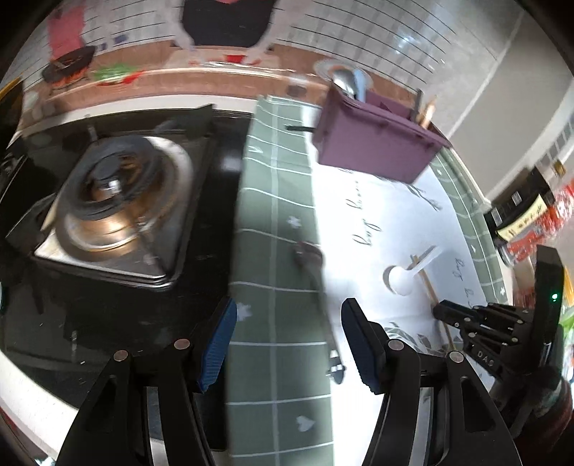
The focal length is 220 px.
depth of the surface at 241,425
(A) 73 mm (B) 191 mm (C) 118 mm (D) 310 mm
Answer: C
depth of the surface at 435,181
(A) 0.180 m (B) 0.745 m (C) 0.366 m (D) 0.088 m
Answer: C
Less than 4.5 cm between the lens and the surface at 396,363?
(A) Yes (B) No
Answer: B
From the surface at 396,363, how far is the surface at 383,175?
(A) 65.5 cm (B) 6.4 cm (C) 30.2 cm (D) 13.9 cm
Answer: C
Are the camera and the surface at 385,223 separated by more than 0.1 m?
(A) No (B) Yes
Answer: B
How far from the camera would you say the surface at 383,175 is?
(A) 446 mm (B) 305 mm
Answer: B
